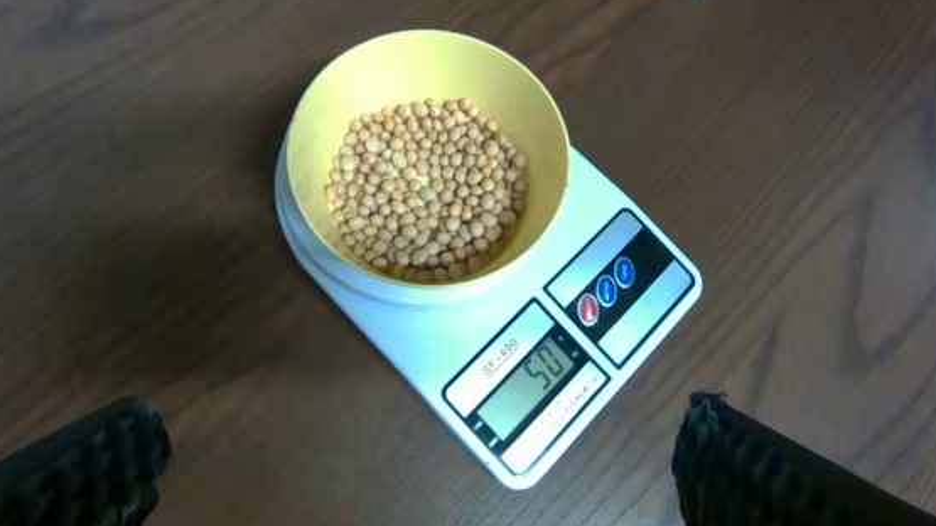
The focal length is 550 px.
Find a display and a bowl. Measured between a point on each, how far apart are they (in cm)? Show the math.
Display: at (543, 368), depth ≈ 27.1 cm
Bowl: at (412, 64), depth ≈ 26.7 cm
Gap in the image plane ≈ 16.2 cm
Depth gap = 27.1 - 26.7 = 0.4 cm
Total distance = √(gap in the image plane² + depth gap²) = √(16.2² + 0.4²) = 16.2 cm
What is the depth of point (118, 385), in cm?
27.3
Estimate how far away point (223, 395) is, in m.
0.28
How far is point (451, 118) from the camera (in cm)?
28.6
